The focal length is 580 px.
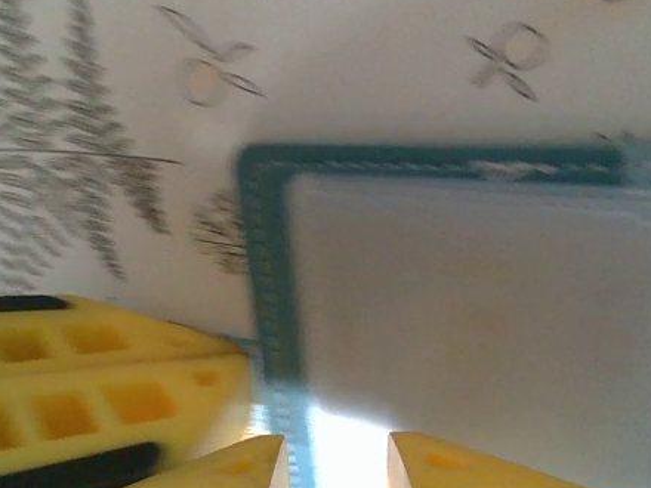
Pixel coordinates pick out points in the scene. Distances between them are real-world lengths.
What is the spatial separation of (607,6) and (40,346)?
103 mm

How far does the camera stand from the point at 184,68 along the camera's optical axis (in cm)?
9.9

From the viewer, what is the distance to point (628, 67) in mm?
71

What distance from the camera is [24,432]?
0.081 meters

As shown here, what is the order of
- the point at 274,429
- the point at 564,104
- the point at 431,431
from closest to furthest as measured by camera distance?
the point at 564,104
the point at 431,431
the point at 274,429

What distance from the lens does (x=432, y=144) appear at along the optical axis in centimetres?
8.5

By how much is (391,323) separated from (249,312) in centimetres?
3.2

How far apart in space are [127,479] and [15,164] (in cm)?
8.0

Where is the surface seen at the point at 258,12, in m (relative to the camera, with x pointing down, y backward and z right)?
(-0.036, -0.089, -0.010)

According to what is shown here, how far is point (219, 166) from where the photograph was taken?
0.104 meters

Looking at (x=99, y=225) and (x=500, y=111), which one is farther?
(x=99, y=225)

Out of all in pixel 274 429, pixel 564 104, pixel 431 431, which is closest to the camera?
pixel 564 104

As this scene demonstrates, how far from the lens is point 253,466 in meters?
0.079

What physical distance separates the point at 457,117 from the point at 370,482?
0.074m

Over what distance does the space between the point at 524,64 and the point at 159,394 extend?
78mm

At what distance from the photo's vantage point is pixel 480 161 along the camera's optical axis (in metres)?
0.080

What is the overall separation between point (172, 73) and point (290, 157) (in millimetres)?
26

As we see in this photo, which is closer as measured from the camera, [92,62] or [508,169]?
[508,169]

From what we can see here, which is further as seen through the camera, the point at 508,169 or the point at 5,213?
the point at 5,213

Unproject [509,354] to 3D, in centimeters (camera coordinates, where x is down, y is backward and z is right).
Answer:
(1.7, -8.8, 2.8)

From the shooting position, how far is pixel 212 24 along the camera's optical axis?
0.307 feet

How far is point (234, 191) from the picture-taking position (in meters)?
0.105

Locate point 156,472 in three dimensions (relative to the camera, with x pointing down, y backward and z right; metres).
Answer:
(0.033, -0.083, -0.024)
